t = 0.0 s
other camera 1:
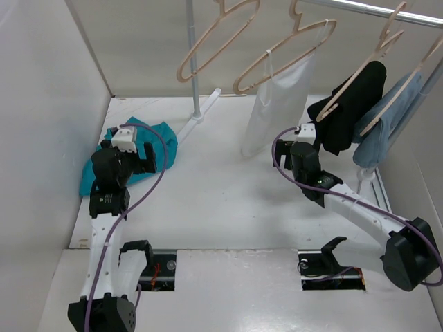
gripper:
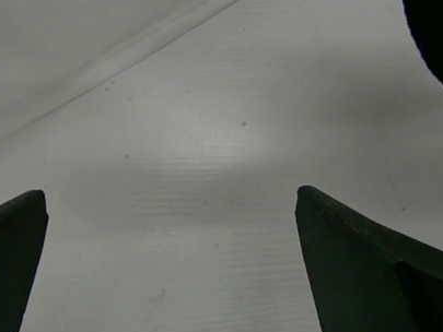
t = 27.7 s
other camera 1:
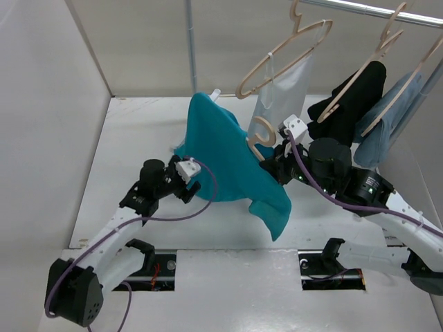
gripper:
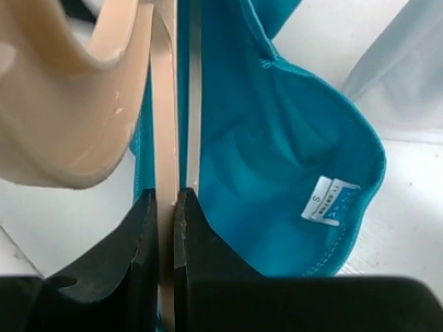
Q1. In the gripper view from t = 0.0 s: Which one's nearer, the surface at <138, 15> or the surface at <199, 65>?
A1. The surface at <138, 15>

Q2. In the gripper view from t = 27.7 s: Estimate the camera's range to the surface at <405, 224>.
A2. 47.3 cm

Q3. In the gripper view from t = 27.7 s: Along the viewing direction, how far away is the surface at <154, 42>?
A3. 12.9 cm

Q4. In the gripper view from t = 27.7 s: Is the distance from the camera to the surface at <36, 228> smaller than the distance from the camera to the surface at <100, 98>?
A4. No

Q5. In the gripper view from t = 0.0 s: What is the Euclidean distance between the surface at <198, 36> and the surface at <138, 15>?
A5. 6.2 cm

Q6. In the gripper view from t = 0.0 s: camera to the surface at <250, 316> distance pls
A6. 28.3 cm

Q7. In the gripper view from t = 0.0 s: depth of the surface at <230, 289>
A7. 28.6 cm

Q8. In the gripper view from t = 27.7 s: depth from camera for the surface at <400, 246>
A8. 46.7 cm

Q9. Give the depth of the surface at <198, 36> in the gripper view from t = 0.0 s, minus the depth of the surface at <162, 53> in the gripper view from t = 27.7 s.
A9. 19.6 cm

